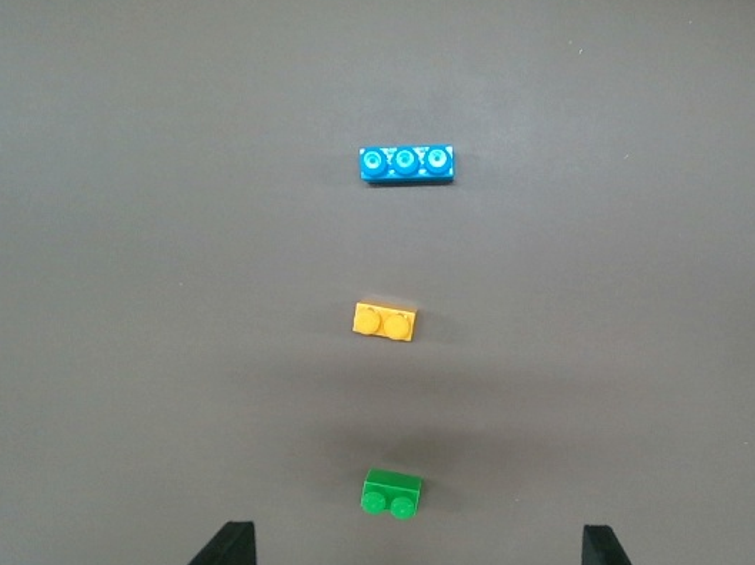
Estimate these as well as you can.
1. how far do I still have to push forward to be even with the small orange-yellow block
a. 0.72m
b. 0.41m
b.
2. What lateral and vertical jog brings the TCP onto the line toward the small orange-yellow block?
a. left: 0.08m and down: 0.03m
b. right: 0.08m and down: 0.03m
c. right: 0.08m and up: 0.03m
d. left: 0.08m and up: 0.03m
d.
